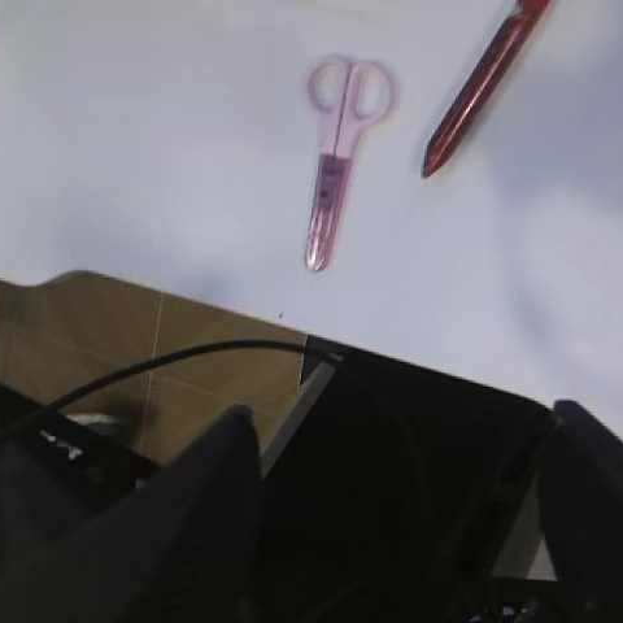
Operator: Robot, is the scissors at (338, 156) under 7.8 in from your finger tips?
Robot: no
